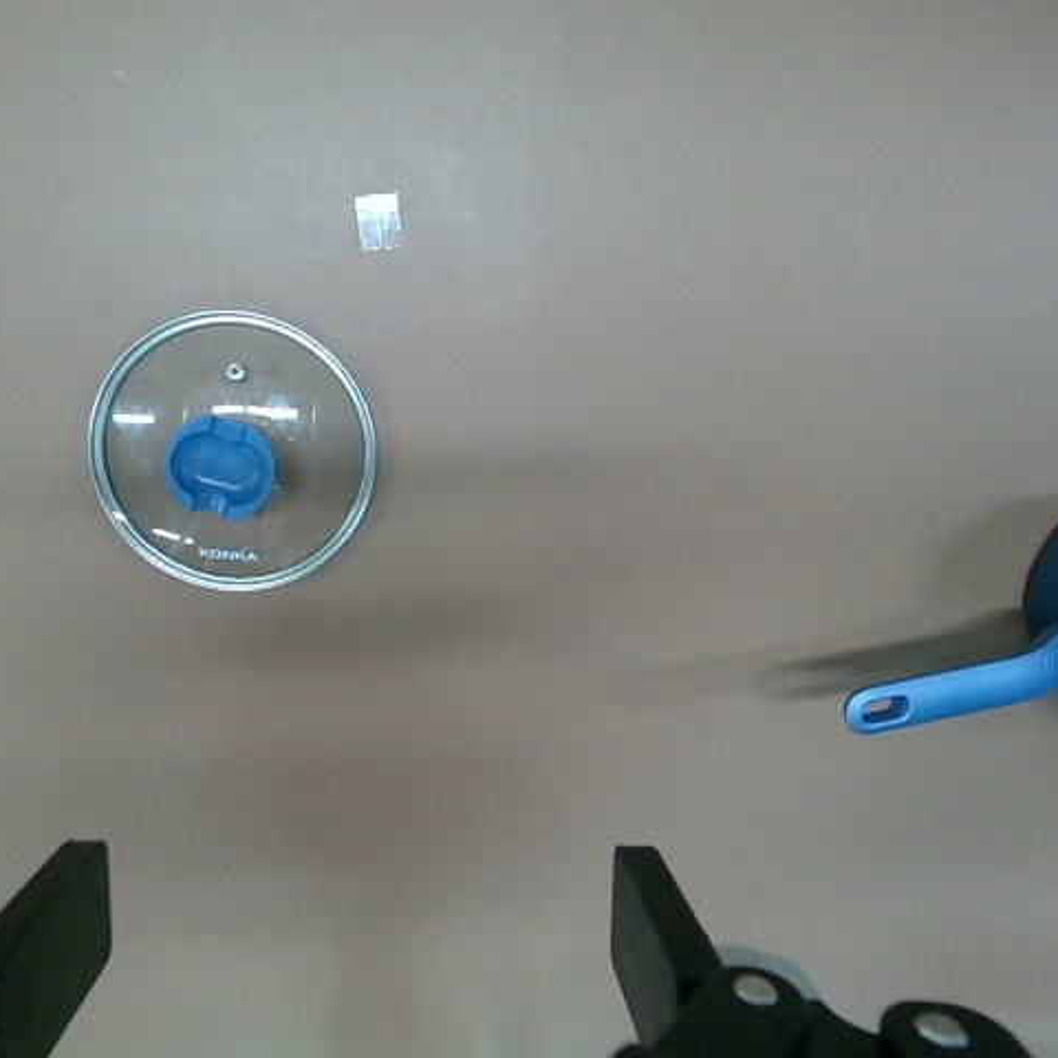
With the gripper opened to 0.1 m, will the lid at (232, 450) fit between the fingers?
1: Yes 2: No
2: No
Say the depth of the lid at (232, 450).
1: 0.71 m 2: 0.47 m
2: 0.47 m
